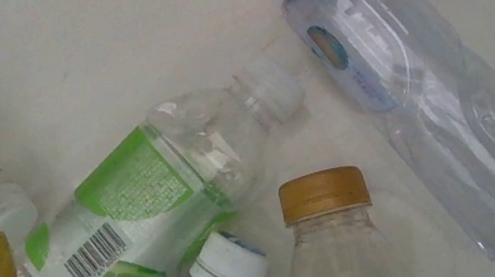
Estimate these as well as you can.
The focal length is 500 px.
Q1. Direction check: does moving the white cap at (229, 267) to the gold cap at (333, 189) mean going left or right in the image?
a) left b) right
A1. b)

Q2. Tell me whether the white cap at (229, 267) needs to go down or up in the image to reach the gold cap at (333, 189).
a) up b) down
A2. a)

